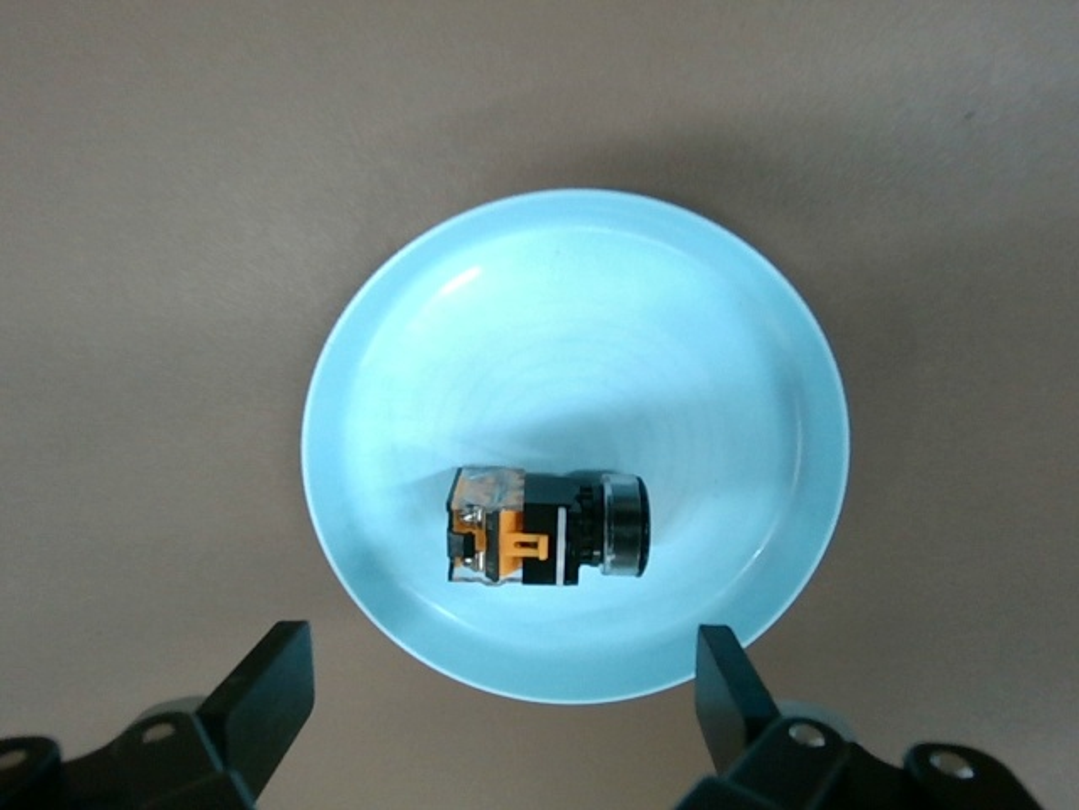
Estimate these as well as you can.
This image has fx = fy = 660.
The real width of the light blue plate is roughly 7 inches.
